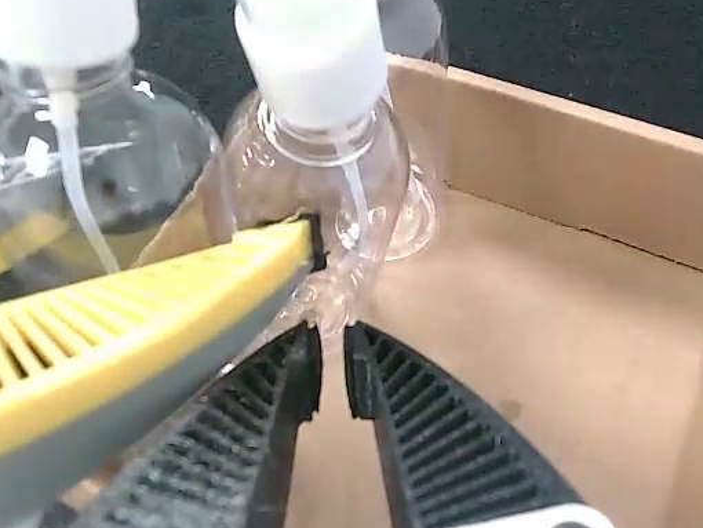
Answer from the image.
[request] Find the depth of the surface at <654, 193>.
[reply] 18.7 centimetres
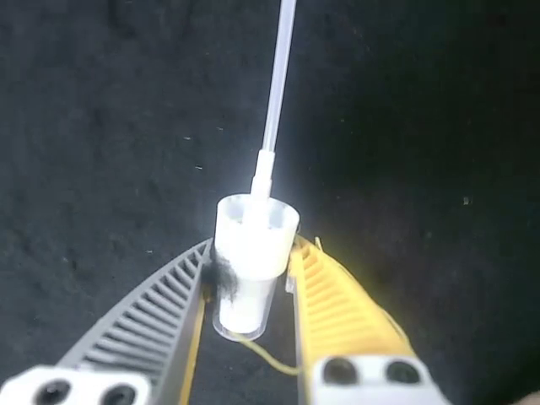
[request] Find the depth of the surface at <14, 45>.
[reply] 17.6 centimetres
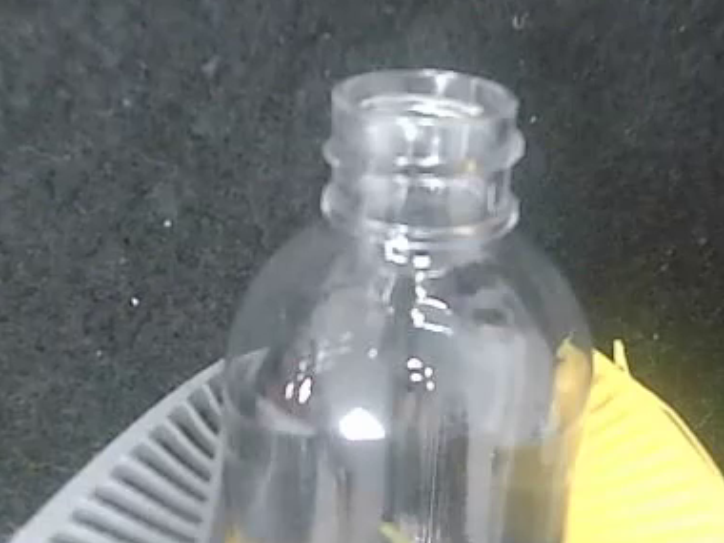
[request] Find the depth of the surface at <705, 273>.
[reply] 12.7 centimetres
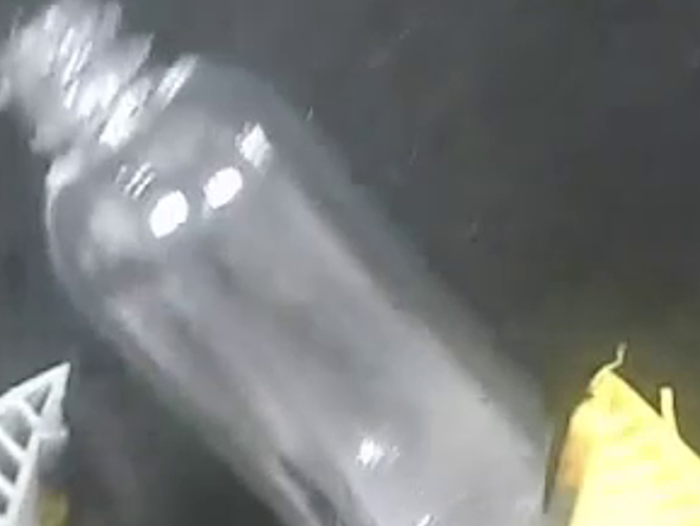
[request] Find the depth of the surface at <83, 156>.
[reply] 16.0 centimetres
